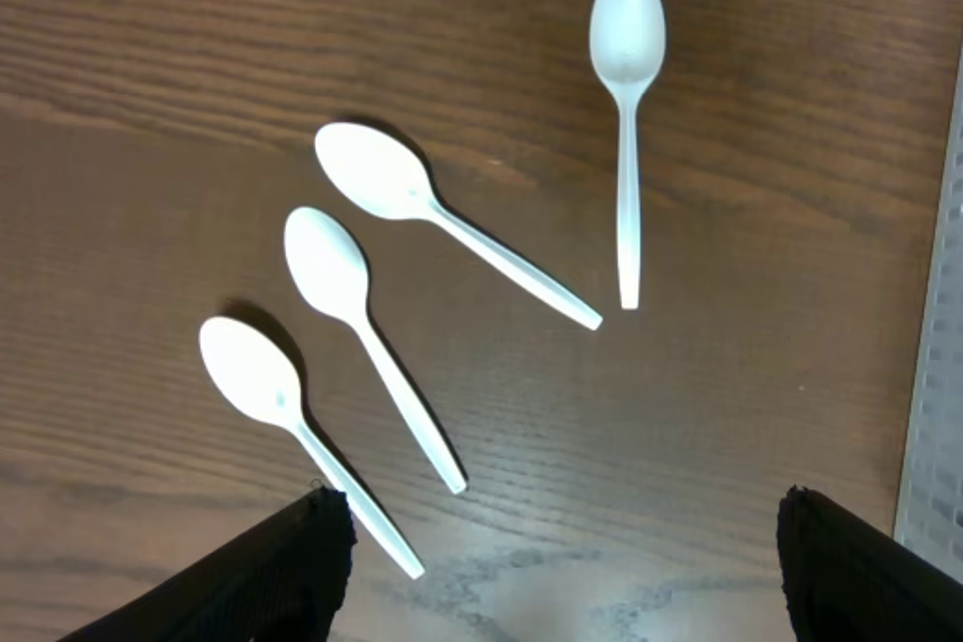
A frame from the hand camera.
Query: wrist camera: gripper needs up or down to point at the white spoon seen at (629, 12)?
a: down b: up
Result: b: up
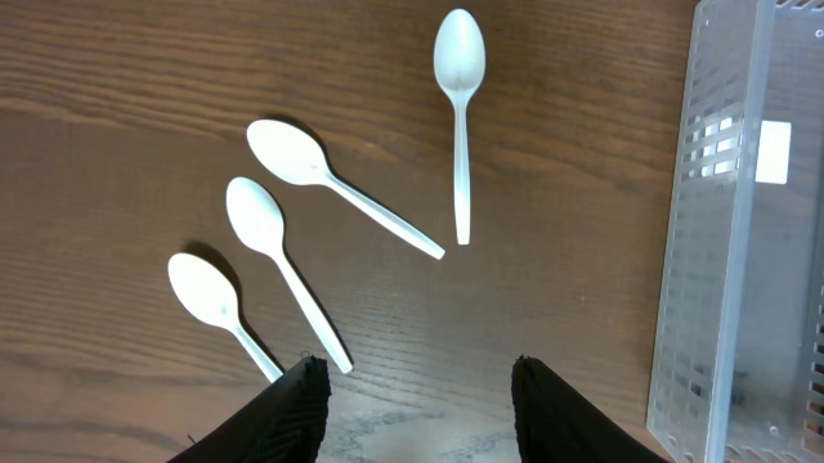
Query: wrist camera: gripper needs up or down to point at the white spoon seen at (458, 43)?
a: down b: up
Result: b: up
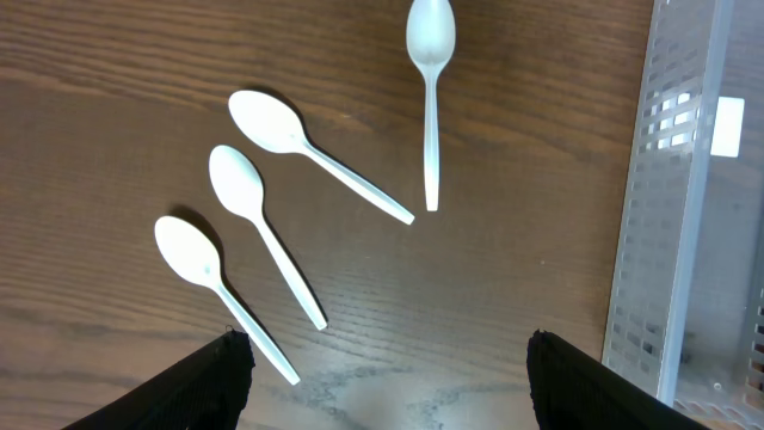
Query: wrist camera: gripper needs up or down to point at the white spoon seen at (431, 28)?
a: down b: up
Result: b: up
